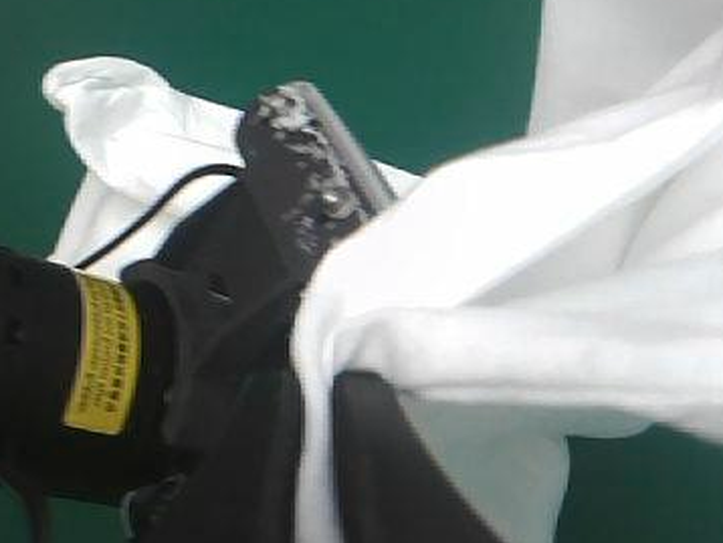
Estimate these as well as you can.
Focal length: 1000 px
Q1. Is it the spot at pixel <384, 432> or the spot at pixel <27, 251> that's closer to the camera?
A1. Between the spot at pixel <27, 251> and the spot at pixel <384, 432>, the nearer to the camera turns out to be the spot at pixel <384, 432>.

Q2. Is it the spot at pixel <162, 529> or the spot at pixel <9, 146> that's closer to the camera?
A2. Between the spot at pixel <9, 146> and the spot at pixel <162, 529>, the nearer to the camera turns out to be the spot at pixel <162, 529>.

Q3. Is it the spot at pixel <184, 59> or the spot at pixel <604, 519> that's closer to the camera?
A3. Between the spot at pixel <604, 519> and the spot at pixel <184, 59>, the nearer to the camera turns out to be the spot at pixel <604, 519>.

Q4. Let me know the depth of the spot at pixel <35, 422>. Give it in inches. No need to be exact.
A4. From the viewpoint of this photo, the spot at pixel <35, 422> is 9 in away.

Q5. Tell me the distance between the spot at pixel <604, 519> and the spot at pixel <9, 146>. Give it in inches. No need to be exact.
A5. distance from the spot at pixel <604, 519> to the spot at pixel <9, 146> is roughly 16 in

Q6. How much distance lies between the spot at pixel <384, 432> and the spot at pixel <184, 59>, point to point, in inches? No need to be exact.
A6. As the crow flies, the spot at pixel <384, 432> to the spot at pixel <184, 59> is 18 in.

